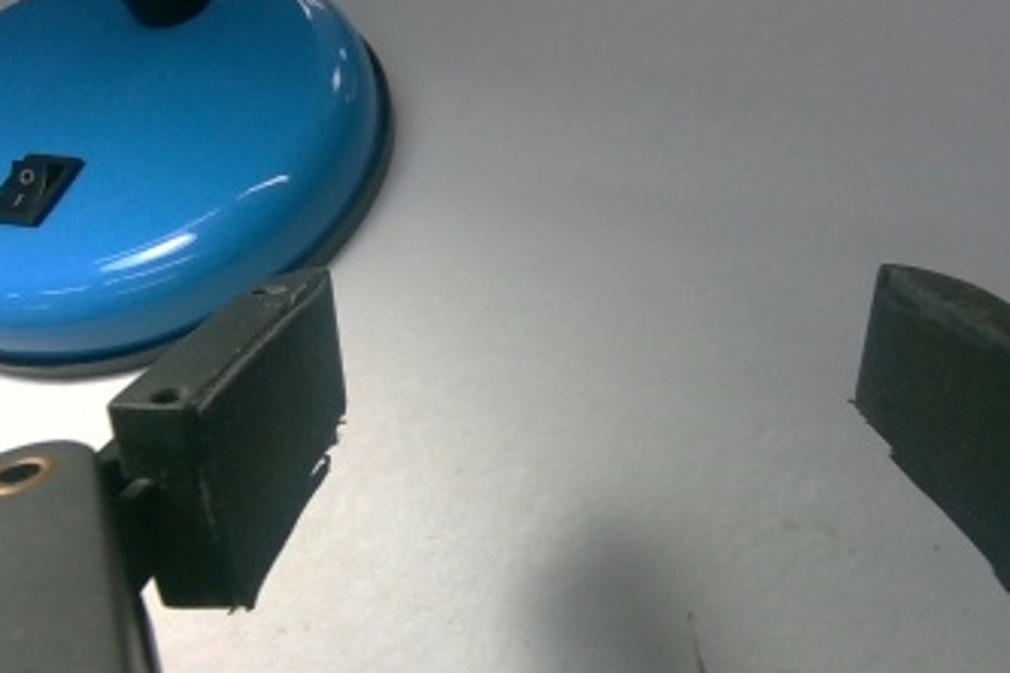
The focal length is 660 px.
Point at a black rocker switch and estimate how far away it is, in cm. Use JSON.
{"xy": [31, 192], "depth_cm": 15.6}
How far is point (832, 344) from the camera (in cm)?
15.4
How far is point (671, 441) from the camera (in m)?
0.143
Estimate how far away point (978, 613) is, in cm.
12.3
